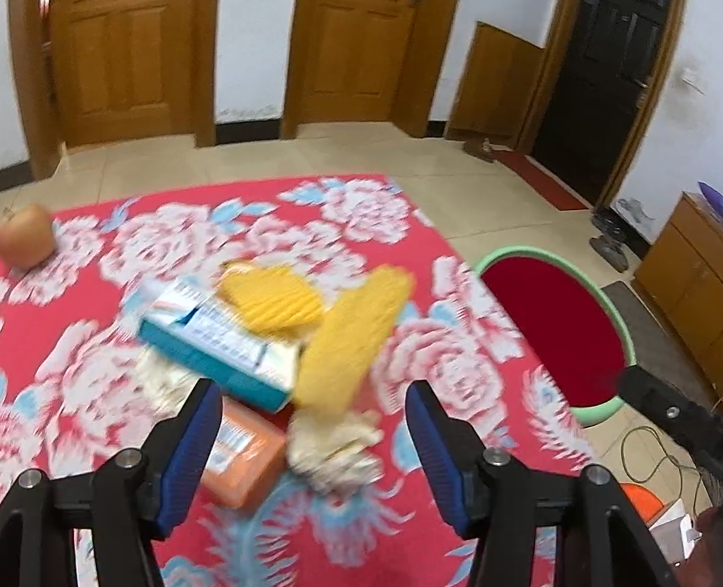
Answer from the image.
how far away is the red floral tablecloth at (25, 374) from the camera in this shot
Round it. 19 cm
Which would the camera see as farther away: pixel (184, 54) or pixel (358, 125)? pixel (358, 125)
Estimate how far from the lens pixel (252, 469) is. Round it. 15 cm
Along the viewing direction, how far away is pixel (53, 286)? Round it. 25 cm
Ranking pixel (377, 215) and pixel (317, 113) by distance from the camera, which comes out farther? pixel (317, 113)
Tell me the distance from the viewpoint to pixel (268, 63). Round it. 147 cm
